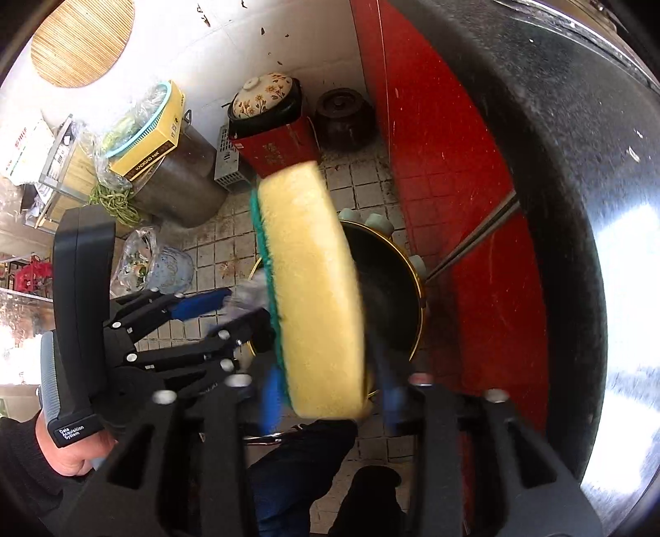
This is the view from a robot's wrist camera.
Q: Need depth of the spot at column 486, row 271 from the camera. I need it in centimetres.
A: ~19 cm.
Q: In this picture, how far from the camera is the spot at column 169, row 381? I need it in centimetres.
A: ~10 cm.
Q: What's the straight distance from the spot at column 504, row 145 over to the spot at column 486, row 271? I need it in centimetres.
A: ~15 cm.
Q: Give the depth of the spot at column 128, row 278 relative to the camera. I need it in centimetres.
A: ~73 cm.
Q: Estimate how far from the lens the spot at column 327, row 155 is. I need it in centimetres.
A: ~91 cm.
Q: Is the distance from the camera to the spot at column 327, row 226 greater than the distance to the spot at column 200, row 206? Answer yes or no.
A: No.
